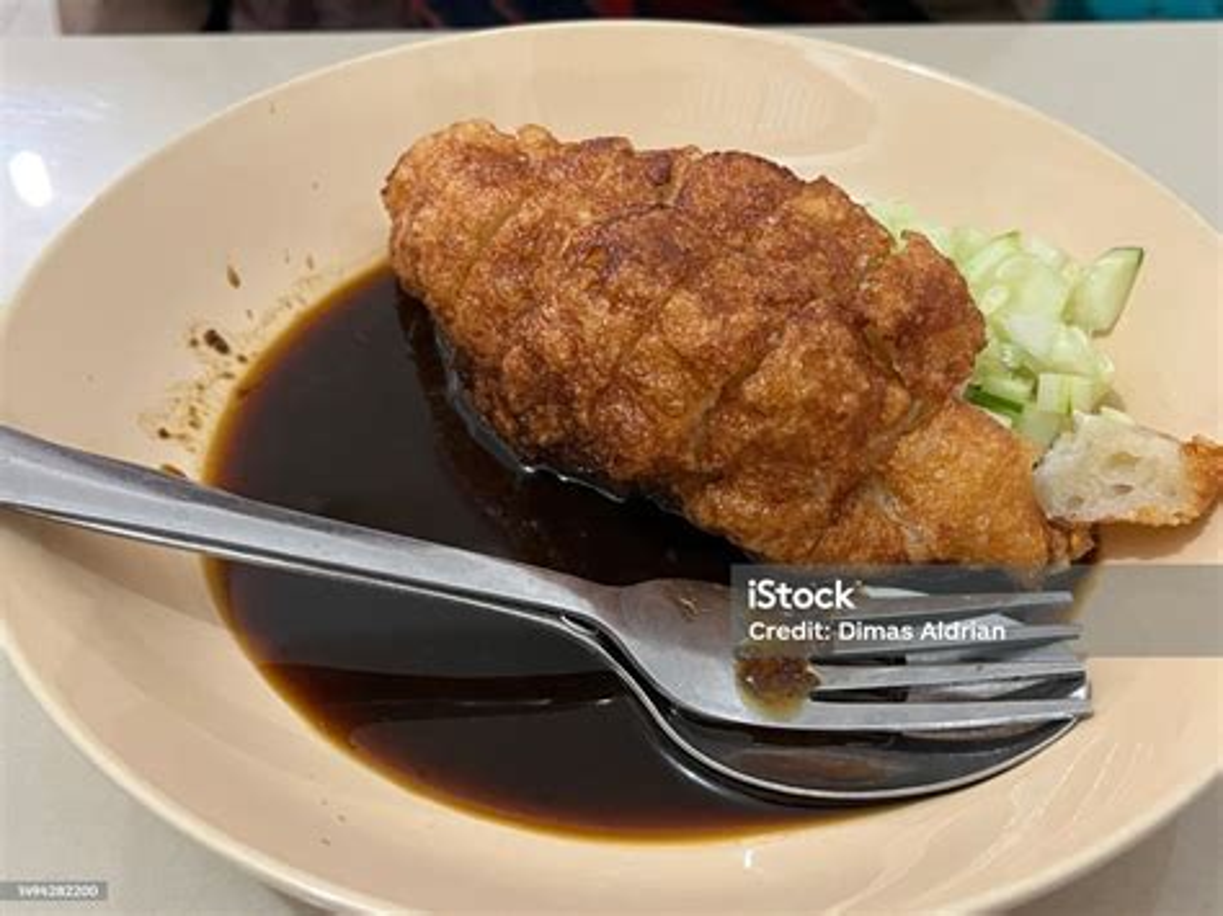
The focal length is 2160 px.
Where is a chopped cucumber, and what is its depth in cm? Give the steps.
Pixel: (1033, 321)
Opposite edges: (901, 202), (1118, 421)
Span in pixels = sqrt((1118 - 901)^2 + (421 - 202)^2) = 308 px
Actual span: about 5.1 cm
Distance = focal length * actual span / span in pixels = 2160 * 5.1 / 308 = 35.8 cm
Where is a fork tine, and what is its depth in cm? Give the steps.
Pixel: (930, 716)
Opposite edges: (762, 723), (1090, 708)
Span in pixels = sqrt((1090 - 762)^2 + (723 - 708)^2) = 328 px
Actual span: about 4.7 cm
Distance = focal length * actual span / span in pixels = 2160 * 4.7 / 328 = 31.0 cm
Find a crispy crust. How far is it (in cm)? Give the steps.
Pixel: (715, 344)
Opposite edges: (390, 179), (1082, 540)
Span in pixels = sqrt((1082 - 390)^2 + (540 - 179)^2) = 781 px
Actual span: about 11.8 cm
Distance = focal length * actual span / span in pixels = 2160 * 11.8 / 781 = 32.6 cm
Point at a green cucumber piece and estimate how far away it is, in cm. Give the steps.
Pixel: (1105, 290)
Opposite edges: (1079, 326), (1131, 248)
Span in pixels = sqrt((1131 - 1079)^2 + (326 - 248)^2) = 94 px
Actual span: about 1.6 cm
Distance = focal length * actual span / span in pixels = 2160 * 1.6 / 94 = 36.8 cm
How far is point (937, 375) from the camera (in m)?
0.326
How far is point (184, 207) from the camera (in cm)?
37.7
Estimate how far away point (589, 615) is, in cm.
31.4
